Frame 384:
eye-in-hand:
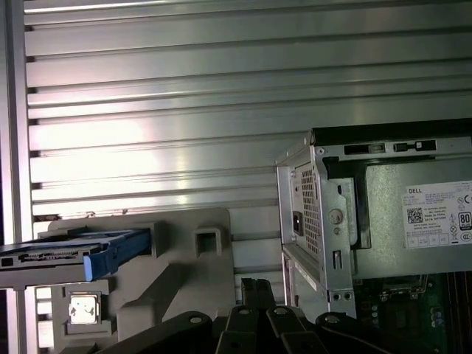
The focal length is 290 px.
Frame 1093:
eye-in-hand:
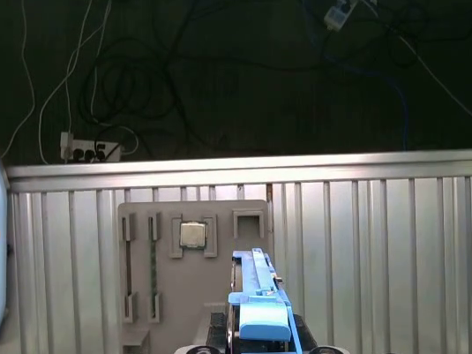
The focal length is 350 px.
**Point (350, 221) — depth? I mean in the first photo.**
18 centimetres.

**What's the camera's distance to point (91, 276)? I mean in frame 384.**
Estimated at 19 centimetres.

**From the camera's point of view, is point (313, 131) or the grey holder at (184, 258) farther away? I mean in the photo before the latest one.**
The grey holder at (184, 258).

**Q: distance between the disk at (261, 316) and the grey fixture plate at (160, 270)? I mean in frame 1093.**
~38 centimetres

